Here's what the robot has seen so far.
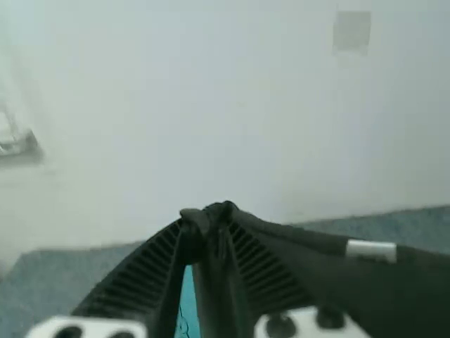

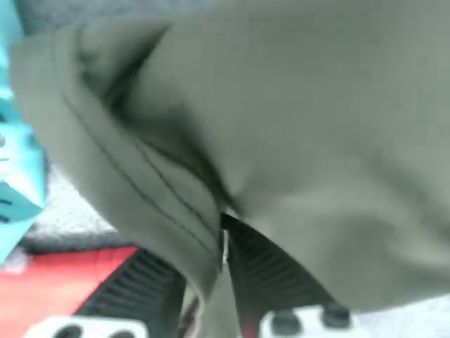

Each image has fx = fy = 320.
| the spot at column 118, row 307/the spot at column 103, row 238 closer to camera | the spot at column 118, row 307 |
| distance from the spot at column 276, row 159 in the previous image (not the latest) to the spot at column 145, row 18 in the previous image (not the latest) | 31.3 centimeters |
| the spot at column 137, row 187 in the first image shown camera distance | 57.2 centimeters |
